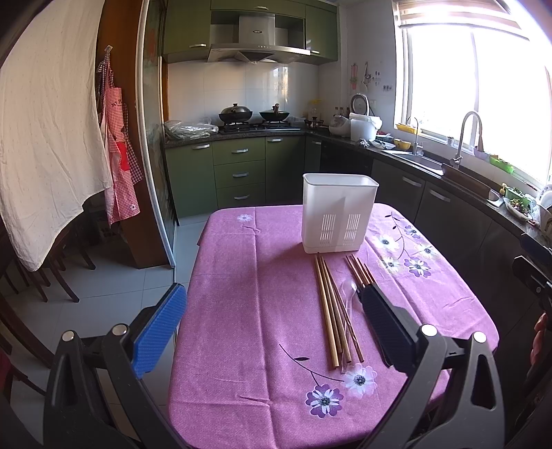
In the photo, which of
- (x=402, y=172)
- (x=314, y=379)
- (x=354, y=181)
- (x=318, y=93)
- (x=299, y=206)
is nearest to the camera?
(x=314, y=379)

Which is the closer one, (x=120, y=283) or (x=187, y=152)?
(x=120, y=283)

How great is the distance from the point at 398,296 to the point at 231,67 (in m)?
2.382

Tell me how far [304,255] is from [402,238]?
282 mm

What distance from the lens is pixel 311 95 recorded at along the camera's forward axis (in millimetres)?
2198

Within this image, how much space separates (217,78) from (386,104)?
166.9 centimetres

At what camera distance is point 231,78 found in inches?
71.03

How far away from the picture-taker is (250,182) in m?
1.934

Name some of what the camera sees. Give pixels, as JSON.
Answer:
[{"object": "clear spoon", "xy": [347, 293]}]

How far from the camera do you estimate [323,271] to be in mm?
393

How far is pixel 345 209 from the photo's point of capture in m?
0.388

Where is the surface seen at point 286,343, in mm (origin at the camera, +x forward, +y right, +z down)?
(271, 18, 166)

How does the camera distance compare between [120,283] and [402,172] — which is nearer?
[402,172]

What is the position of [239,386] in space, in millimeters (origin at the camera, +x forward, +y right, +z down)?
(212, -44, 203)

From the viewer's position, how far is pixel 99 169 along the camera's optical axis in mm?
821

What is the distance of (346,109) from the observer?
1885mm

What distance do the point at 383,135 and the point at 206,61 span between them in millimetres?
1845

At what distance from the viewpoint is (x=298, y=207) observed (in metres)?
0.634
